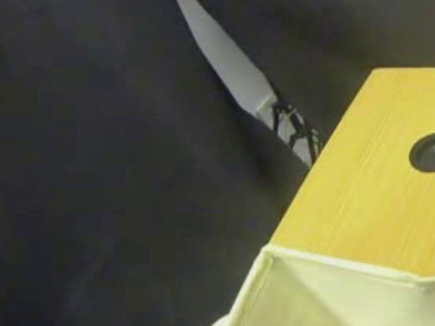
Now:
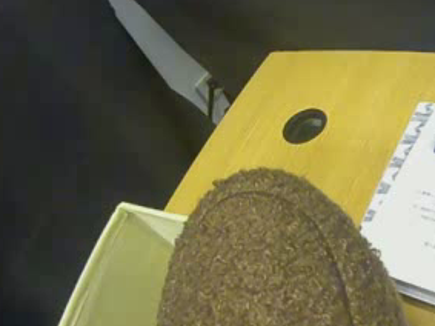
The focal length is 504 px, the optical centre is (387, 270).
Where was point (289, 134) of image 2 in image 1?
[418, 161]
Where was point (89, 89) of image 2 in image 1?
[160, 106]
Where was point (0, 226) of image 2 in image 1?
[58, 257]
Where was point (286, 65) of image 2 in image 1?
[397, 83]
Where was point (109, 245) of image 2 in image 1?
[255, 293]
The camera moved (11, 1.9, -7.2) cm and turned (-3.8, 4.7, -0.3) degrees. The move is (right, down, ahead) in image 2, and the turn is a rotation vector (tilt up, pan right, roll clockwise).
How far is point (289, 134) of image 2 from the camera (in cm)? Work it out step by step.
Same point in image 1: (418, 161)
Lens distortion: too large to triangulate
Estimated depth ≈ 59.0 cm
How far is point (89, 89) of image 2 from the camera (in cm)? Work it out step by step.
Same point in image 1: (160, 106)
Lens distortion: too large to triangulate
Estimated depth ≈ 71.8 cm
